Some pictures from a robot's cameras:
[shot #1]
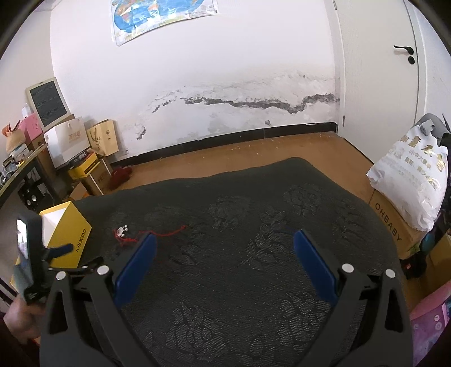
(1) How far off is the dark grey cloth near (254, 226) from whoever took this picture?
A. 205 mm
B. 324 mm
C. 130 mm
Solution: B. 324 mm
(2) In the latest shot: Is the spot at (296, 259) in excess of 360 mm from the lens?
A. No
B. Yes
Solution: A. No
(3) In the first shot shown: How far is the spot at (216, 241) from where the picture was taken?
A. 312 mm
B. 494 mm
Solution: A. 312 mm
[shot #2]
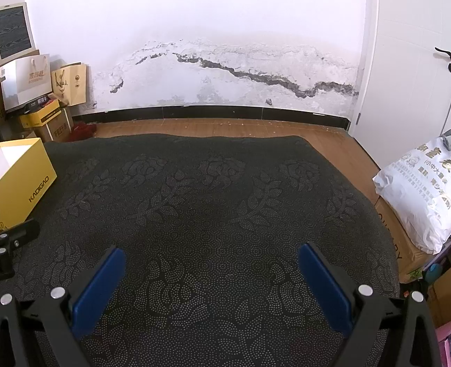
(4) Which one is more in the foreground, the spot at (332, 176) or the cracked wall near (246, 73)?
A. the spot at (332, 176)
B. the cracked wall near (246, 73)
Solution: A. the spot at (332, 176)
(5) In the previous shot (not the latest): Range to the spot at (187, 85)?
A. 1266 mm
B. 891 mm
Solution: A. 1266 mm
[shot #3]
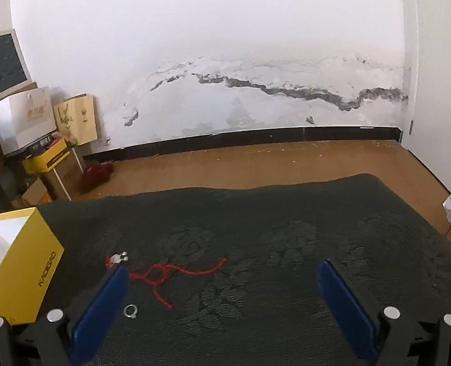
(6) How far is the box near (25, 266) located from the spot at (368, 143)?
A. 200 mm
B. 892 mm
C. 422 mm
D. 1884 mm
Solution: D. 1884 mm
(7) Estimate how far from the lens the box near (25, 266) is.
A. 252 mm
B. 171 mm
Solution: A. 252 mm
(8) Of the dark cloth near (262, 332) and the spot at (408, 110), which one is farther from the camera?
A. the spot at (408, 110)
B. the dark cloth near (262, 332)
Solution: A. the spot at (408, 110)
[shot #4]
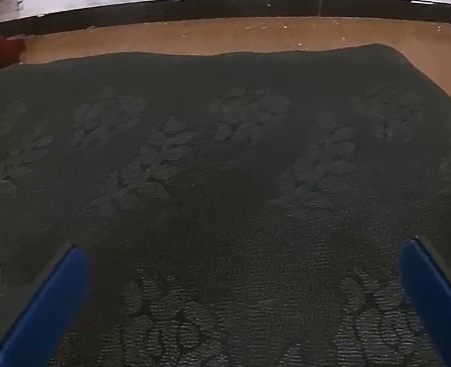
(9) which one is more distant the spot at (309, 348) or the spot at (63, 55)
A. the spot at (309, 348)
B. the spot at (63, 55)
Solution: B. the spot at (63, 55)
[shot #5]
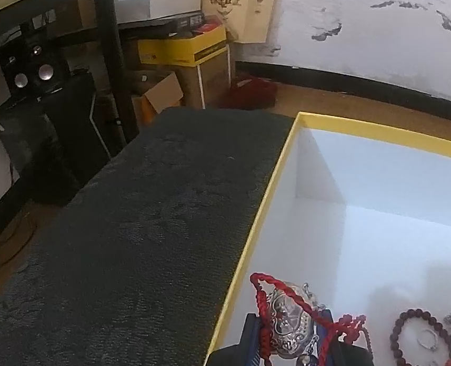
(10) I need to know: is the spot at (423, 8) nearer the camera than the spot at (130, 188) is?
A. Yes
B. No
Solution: B. No
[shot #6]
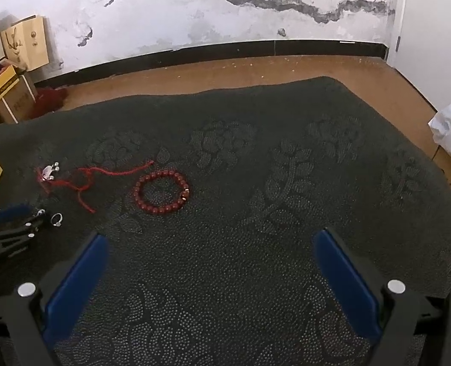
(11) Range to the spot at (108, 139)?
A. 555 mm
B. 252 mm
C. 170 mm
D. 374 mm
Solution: D. 374 mm
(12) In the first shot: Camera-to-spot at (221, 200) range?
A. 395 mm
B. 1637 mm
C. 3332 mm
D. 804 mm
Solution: A. 395 mm
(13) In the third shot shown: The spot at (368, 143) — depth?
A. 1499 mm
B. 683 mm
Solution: A. 1499 mm
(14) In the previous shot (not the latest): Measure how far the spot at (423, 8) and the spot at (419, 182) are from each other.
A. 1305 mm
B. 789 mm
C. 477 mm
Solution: A. 1305 mm
